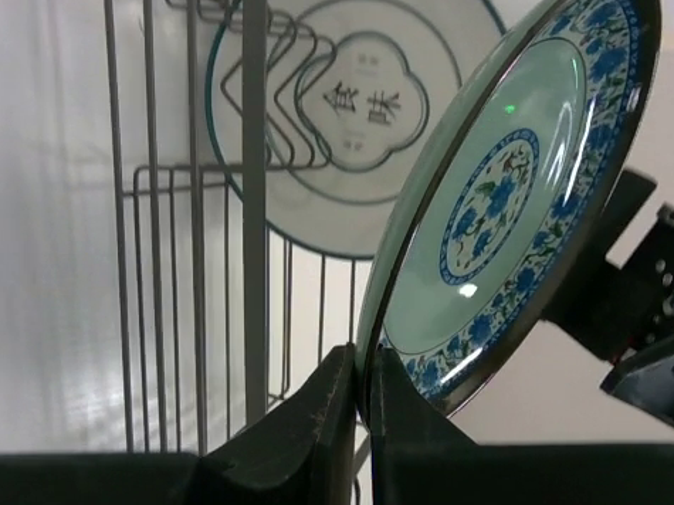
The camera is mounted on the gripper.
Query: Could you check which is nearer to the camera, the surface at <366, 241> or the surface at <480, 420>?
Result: The surface at <366, 241>.
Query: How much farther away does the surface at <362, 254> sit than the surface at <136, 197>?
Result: About 2.0 in.
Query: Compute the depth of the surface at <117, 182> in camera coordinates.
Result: About 12.4 in.
